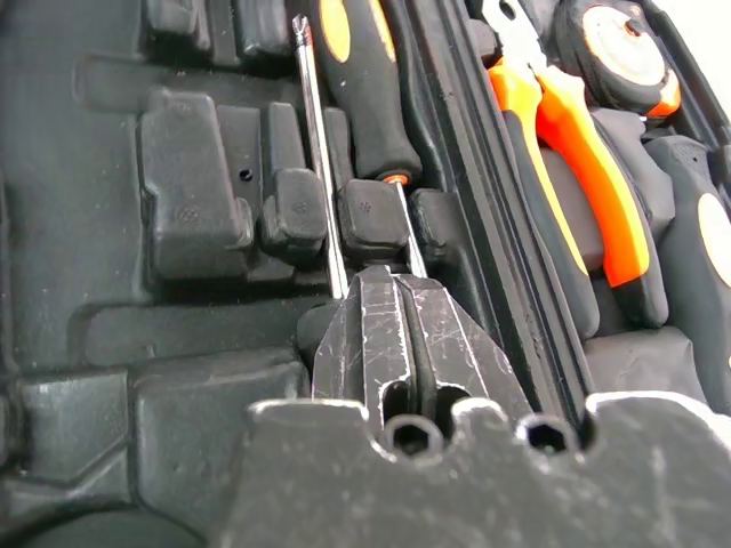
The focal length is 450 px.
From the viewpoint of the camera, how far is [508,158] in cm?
13.9

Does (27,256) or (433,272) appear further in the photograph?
(433,272)

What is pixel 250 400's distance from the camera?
0.093 metres

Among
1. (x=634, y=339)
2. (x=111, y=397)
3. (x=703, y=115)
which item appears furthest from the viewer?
(x=703, y=115)

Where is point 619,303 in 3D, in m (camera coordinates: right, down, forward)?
(0.086, 0.011, 0.149)

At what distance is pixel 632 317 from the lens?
0.482ft

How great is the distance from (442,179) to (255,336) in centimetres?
7.1

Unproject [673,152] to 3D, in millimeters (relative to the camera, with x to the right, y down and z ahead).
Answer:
(125, -47, 180)

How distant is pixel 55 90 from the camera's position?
4.57 inches

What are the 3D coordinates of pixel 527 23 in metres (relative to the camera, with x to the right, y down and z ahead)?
(0.066, -0.098, 0.179)

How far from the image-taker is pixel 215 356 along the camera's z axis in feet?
0.326

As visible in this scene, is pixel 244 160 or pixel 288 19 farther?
pixel 288 19

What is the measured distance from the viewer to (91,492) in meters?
0.082

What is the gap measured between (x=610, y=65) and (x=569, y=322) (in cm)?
12.6

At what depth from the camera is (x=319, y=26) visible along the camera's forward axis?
0.143m

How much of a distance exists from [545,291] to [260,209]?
8.1cm

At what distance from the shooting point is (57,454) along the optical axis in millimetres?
81

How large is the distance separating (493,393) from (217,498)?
5.6cm

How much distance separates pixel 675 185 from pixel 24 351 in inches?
8.37

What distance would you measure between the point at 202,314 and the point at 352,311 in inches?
1.73

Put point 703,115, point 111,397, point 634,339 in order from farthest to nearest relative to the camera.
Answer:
point 703,115 → point 634,339 → point 111,397

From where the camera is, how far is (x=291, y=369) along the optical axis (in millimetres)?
99

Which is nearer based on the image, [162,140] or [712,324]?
[162,140]
